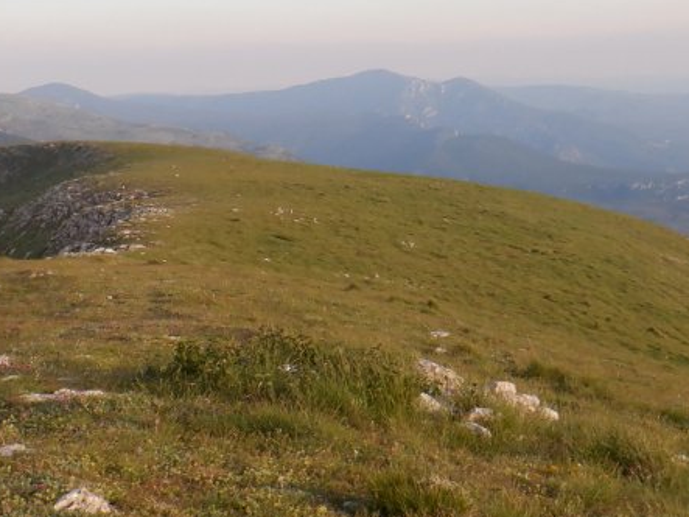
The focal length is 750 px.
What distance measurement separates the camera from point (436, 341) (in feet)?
69.3

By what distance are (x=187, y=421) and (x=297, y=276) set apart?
21498 mm

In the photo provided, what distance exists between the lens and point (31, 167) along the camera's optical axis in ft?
238

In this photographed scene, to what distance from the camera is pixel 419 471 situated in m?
9.31

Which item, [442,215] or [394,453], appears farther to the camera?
[442,215]

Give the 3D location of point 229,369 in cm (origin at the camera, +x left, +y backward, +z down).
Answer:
(176, -1230, 177)

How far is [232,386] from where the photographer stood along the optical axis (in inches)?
471

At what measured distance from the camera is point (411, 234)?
143 feet

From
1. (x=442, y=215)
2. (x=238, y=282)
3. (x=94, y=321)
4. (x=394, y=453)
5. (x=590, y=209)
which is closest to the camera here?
(x=394, y=453)

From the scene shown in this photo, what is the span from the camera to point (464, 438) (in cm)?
1091

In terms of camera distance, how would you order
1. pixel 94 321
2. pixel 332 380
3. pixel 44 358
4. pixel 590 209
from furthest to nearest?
pixel 590 209 → pixel 94 321 → pixel 44 358 → pixel 332 380

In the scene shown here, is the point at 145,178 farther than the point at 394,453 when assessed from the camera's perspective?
Yes

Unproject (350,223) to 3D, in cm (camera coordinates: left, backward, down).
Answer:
(-56, -4357, -202)

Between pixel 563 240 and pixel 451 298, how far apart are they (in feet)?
61.8

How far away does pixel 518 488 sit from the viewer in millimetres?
9107

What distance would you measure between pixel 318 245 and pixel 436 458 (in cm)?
2876

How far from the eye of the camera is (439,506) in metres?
7.92

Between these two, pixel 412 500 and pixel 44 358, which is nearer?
pixel 412 500

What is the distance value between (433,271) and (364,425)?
26235 mm

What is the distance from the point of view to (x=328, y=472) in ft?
30.0

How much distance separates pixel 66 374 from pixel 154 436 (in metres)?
4.44

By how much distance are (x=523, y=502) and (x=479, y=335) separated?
53.4 ft

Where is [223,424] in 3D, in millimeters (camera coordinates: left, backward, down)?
(1586, -10551, 2251)
